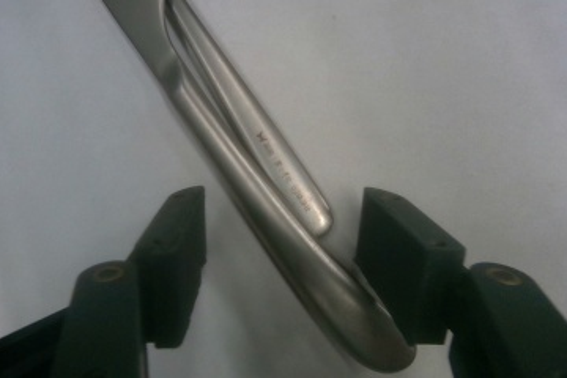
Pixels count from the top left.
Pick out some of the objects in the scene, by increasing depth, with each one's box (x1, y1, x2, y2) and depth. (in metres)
silver metal utensil: [104, 0, 414, 372], 0.105 m
silver metal utensil: [167, 0, 332, 236], 0.119 m

